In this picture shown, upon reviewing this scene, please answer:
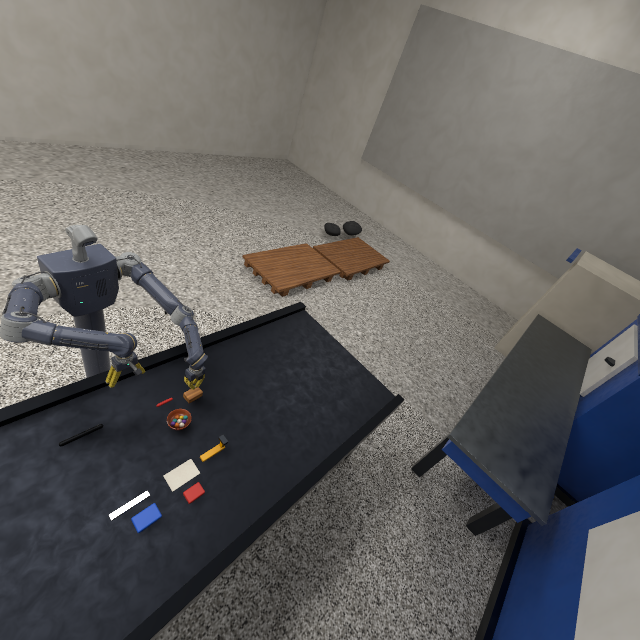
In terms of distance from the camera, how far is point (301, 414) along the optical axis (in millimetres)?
2014

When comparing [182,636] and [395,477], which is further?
[395,477]

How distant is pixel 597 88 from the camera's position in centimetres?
446.2

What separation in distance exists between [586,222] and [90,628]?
22.086ft

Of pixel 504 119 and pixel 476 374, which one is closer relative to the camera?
pixel 476 374

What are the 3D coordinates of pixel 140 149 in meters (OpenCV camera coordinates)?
(-3.433, -3.261, 6.146)

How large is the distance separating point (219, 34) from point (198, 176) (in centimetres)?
250.7

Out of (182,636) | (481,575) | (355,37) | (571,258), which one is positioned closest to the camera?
(182,636)

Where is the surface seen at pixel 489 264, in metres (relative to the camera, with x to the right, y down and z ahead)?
(3.226, -1.056, 6.117)

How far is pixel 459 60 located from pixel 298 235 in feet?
13.087

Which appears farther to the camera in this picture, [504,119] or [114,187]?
[504,119]

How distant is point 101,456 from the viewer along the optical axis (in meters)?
1.498

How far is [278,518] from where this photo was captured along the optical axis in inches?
59.59

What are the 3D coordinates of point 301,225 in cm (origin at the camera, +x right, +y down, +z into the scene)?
(-34.6, -176.8, 601.1)

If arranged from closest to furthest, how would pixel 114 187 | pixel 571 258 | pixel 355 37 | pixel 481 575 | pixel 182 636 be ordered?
pixel 182 636
pixel 481 575
pixel 571 258
pixel 114 187
pixel 355 37

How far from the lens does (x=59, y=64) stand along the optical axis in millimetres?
4704

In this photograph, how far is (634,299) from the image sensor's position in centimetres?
379.3

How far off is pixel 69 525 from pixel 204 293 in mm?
2785

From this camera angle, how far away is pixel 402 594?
7.332 feet

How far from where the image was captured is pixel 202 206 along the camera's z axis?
5315mm

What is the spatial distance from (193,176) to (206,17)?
8.512 ft

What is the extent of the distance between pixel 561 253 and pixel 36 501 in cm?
672.0

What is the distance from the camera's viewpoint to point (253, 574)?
80.72 inches
